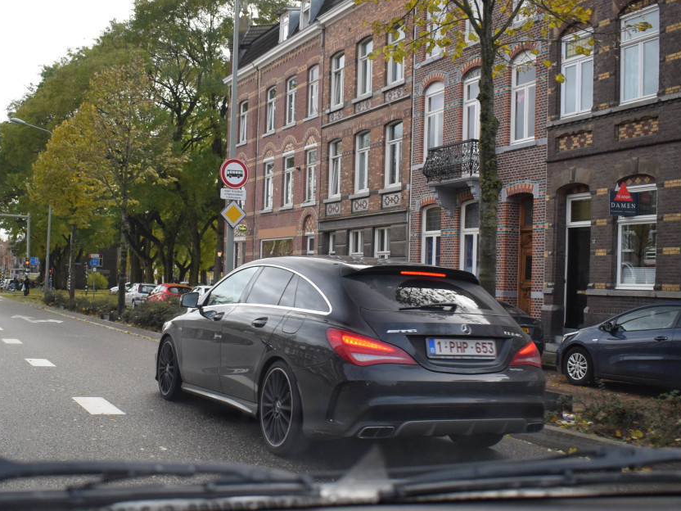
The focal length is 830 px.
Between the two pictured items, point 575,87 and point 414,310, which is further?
point 575,87

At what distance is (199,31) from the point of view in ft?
142

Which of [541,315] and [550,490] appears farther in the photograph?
[541,315]

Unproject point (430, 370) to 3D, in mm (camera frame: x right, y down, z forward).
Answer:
(597, 762, 5538)

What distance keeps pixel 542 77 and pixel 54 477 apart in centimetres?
2085

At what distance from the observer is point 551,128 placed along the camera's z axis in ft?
68.2

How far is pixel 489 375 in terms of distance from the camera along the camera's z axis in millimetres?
5750

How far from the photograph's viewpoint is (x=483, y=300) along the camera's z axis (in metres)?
6.23

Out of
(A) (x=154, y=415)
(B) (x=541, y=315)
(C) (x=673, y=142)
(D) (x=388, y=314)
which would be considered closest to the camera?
(D) (x=388, y=314)

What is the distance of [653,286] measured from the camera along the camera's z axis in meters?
18.2

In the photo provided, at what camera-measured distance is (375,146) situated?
28.5m

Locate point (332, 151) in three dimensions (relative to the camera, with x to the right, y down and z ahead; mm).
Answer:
(-306, -3910, 31655)

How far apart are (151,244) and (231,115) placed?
1533 inches

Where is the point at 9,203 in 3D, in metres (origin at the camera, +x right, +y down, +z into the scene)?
(-23.93, -3.77, 59.27)

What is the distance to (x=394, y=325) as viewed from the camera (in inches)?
221

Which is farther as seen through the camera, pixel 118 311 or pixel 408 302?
pixel 118 311

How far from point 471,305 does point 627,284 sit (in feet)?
45.8

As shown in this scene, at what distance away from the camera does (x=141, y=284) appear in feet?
160

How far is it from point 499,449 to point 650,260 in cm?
1300

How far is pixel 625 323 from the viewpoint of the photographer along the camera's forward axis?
12.8 m

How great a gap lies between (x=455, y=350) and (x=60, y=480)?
3.96m

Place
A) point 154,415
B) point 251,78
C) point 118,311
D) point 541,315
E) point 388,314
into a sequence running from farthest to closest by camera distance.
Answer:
point 251,78 → point 118,311 → point 541,315 → point 154,415 → point 388,314

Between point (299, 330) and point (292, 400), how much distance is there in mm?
505
